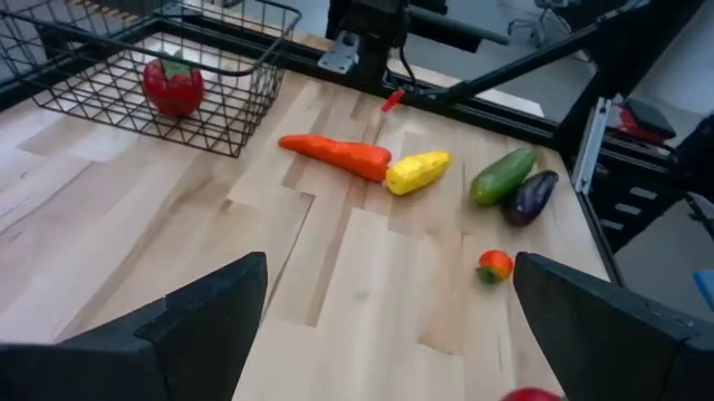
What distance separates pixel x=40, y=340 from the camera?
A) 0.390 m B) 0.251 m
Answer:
B
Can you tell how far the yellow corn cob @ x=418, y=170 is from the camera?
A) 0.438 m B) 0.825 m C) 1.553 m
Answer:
A
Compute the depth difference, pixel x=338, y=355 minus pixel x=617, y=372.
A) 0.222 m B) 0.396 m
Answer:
A
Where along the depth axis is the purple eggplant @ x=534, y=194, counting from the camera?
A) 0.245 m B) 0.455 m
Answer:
B
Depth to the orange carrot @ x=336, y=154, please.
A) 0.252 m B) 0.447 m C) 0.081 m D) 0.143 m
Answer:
B
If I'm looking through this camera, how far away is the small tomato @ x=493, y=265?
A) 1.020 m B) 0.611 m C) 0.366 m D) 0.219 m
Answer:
C
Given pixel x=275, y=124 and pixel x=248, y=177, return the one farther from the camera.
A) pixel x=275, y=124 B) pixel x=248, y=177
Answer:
A
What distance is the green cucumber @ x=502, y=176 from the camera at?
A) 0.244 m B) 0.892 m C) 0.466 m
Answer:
C
